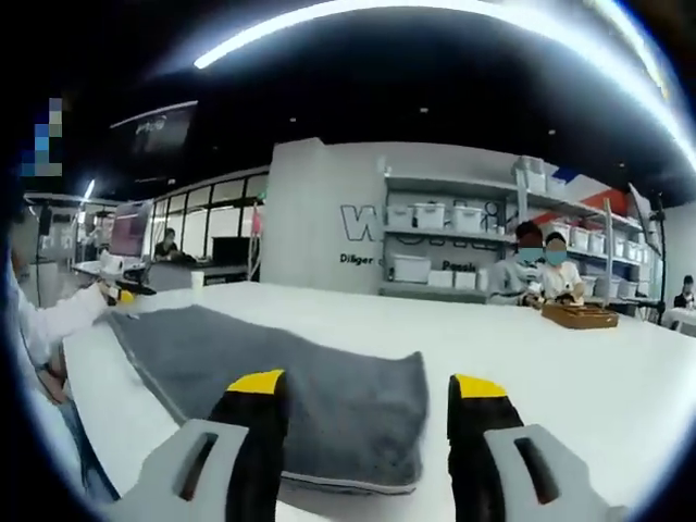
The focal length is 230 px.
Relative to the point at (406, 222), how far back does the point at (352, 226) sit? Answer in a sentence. The point at (352, 226) is 1.9 feet farther back.
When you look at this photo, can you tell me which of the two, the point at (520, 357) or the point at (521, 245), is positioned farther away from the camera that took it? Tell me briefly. Probably the point at (521, 245).
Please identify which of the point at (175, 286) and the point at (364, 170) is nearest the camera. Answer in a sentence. The point at (175, 286) is nearer.
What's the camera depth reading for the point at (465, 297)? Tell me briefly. Roughly 8.4 feet from the viewpoint.
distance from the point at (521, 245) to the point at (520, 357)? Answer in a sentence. They're about 4.2 feet apart.
